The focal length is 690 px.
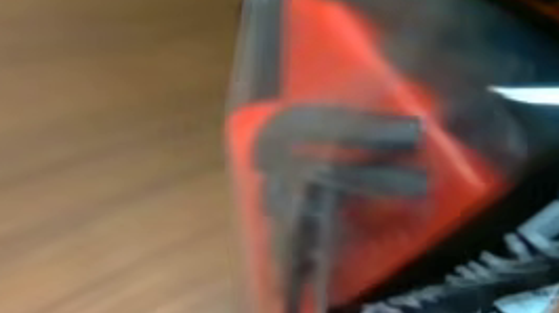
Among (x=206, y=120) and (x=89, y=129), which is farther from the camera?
(x=206, y=120)

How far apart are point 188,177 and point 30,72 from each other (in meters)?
0.164

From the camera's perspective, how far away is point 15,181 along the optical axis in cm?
51.9

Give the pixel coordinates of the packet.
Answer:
(398, 213)

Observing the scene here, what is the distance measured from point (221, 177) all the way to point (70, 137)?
13.9 centimetres

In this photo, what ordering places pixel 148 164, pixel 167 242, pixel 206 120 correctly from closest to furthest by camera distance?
pixel 167 242, pixel 148 164, pixel 206 120

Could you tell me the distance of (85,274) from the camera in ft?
1.629

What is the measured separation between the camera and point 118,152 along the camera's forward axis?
59.0 centimetres

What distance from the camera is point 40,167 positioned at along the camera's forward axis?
540mm

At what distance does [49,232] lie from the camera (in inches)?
19.86

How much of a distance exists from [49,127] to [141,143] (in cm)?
8.0

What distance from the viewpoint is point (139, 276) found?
518 millimetres

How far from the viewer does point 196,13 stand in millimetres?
785

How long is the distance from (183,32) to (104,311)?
362 mm

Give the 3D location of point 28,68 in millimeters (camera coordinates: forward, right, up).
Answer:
(603, -219, 76)

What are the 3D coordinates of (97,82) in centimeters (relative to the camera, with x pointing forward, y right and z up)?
(63.4, -16.7, 6.7)

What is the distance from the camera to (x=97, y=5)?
2.322 ft
